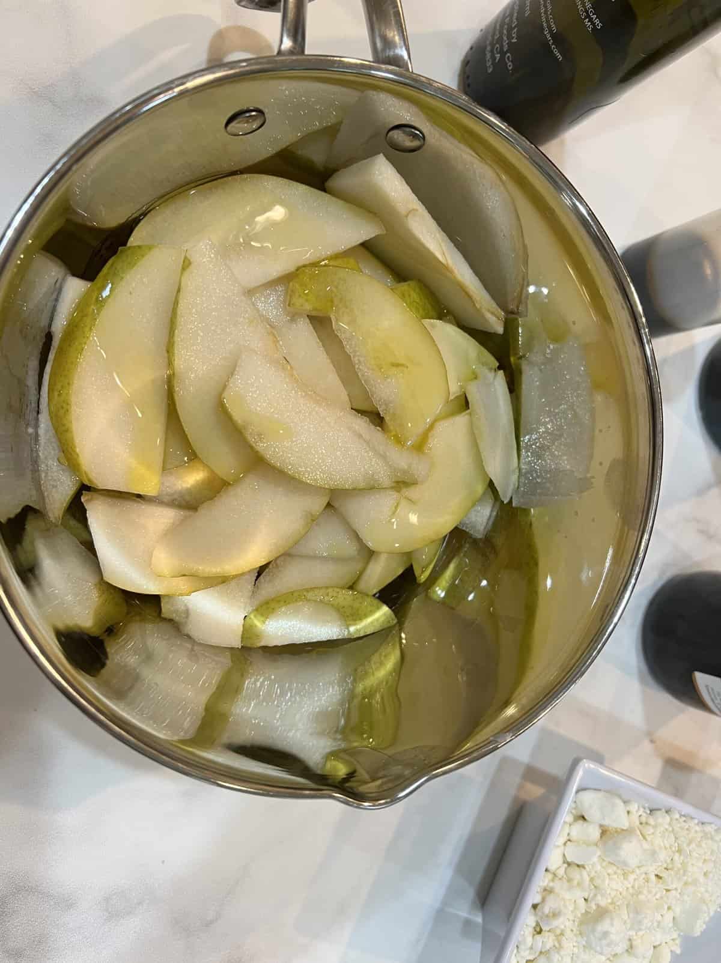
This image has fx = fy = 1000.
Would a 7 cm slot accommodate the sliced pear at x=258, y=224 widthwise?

Yes

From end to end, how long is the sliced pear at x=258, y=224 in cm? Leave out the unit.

8.0

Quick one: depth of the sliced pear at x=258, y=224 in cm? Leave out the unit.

33.4

